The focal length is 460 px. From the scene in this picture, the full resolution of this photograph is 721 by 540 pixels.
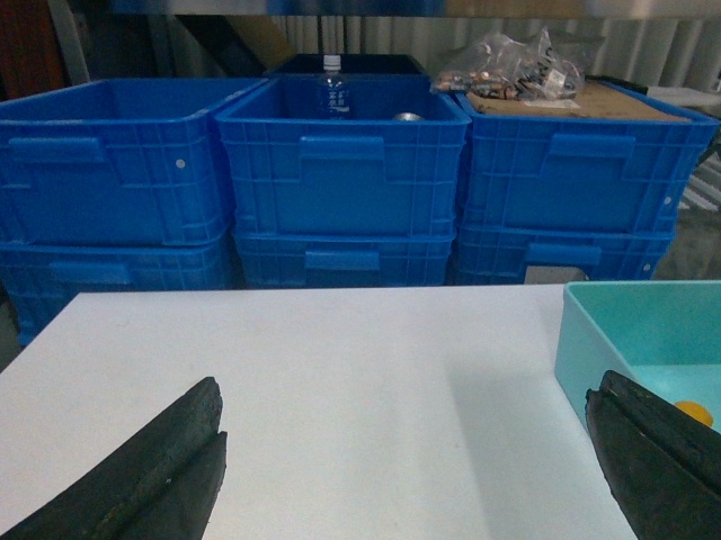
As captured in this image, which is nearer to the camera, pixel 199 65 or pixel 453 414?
pixel 453 414

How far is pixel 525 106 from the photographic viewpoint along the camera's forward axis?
0.718 metres

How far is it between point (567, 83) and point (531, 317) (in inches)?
18.36

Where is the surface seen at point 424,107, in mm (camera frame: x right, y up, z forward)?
(104, 350, 909)

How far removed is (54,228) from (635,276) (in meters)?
0.816

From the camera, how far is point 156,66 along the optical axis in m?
1.118

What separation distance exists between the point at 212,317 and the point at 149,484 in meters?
0.503

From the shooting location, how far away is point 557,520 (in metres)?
0.331

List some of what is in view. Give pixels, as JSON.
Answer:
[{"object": "blue box", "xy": [614, 326]}]

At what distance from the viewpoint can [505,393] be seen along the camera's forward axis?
44.3cm

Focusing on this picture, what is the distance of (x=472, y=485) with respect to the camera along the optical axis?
0.355 meters

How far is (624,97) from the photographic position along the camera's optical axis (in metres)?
0.789

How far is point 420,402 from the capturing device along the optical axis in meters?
0.434

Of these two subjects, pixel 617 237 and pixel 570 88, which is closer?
pixel 617 237

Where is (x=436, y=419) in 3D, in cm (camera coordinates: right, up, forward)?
(5.9, -12.6, 41.5)

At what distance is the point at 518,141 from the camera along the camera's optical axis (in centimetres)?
59.8

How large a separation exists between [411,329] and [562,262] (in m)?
0.282

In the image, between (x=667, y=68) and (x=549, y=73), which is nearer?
(x=549, y=73)
